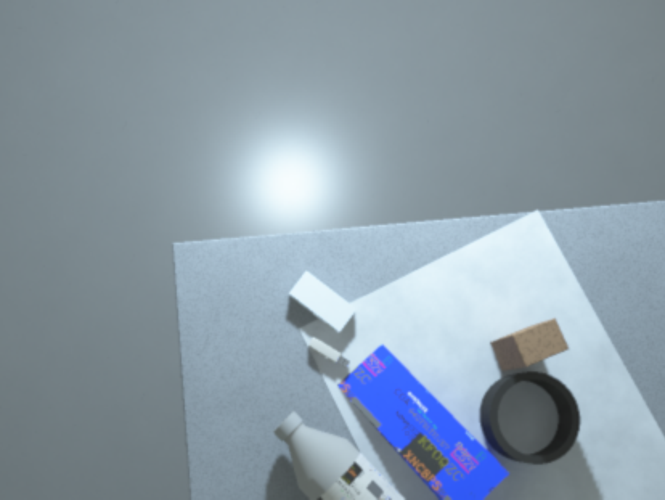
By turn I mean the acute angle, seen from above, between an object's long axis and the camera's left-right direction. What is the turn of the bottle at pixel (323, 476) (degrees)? 45°.
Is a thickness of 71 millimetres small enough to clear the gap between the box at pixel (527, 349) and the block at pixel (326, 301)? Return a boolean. True
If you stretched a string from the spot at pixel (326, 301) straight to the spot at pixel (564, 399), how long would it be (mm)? 263 millimetres.
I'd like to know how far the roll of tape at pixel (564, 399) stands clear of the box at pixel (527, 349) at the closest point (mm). 6 millimetres.
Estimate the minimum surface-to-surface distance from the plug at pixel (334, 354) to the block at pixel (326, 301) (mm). 18 millimetres.
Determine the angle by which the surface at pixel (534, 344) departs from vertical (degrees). 90°.
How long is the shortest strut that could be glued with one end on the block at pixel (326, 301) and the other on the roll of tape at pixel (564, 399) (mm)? 163 millimetres.
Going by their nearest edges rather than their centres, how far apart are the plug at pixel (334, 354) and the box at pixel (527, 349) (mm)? 153 millimetres.
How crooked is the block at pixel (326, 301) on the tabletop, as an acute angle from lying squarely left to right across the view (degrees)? 37°.
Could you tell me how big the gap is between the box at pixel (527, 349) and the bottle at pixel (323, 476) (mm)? 171 millimetres.
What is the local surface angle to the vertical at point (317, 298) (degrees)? 89°.
